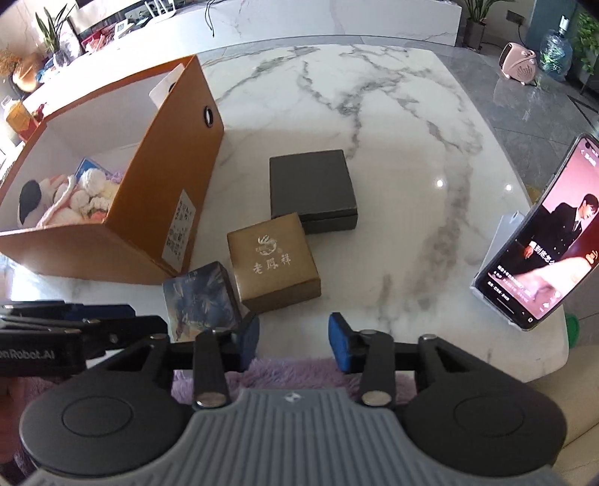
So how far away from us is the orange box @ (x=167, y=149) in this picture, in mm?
203 millimetres

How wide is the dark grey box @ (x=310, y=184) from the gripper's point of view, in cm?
7.1 centimetres

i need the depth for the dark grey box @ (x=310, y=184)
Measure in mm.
237 millimetres

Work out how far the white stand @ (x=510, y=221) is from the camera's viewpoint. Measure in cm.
22.1 centimetres

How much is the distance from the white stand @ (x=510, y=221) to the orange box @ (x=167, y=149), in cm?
33.1 centimetres

